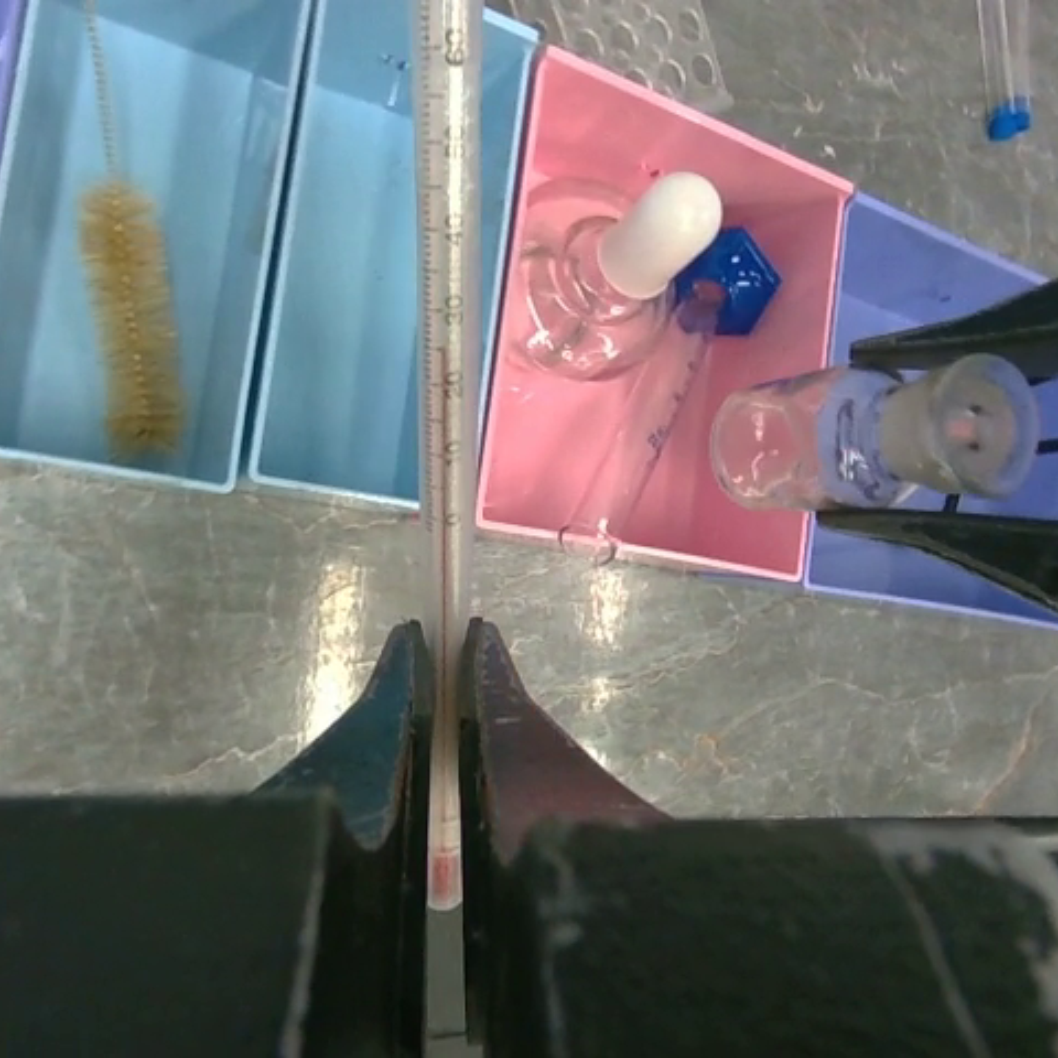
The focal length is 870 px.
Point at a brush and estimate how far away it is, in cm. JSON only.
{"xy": [122, 241], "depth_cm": 26.8}
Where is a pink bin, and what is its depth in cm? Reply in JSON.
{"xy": [602, 131], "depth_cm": 33.4}
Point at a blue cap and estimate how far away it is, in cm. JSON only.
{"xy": [735, 263], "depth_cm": 36.4}
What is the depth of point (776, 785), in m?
0.444
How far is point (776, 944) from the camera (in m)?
0.030
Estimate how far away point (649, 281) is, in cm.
29.5
